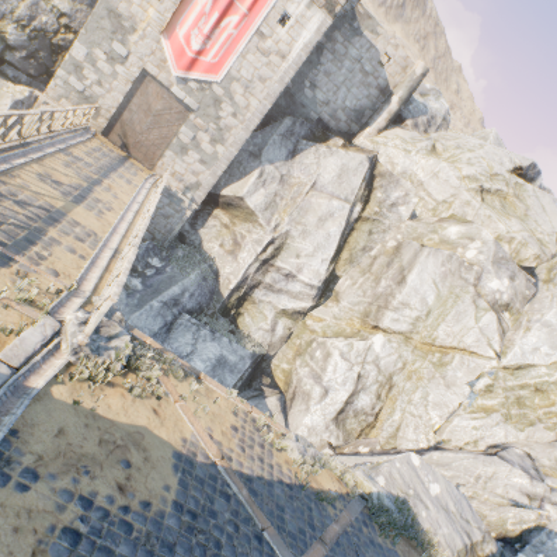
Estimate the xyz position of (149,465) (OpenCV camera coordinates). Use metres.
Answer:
(-2.02, 2.95, 6.95)

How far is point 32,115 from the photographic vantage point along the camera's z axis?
14.1 metres

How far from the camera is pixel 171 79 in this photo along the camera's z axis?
2341cm

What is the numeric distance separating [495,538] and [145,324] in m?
17.1

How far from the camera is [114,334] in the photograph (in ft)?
28.9

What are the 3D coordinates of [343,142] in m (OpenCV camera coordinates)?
(3.94, -8.14, 27.55)

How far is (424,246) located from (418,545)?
53.9 ft

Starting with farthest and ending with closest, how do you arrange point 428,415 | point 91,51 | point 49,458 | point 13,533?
point 91,51, point 428,415, point 49,458, point 13,533

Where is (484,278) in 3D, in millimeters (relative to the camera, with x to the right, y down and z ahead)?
(10367, 54, 22270)

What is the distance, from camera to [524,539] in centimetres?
1267

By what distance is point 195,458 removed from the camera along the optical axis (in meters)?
7.80

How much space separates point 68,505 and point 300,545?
417 cm

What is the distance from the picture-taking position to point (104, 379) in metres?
7.76

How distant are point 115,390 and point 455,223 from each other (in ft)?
71.8

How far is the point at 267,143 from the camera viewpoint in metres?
26.9

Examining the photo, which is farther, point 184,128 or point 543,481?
point 184,128

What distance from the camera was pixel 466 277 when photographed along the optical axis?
883 inches

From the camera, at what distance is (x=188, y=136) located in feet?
80.0

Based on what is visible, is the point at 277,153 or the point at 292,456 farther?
the point at 277,153

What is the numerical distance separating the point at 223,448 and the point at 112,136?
66.5 ft

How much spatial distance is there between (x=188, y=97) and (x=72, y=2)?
6828mm

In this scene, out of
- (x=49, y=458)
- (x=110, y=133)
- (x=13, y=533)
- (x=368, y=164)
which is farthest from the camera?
(x=368, y=164)

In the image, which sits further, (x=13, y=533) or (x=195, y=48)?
(x=195, y=48)
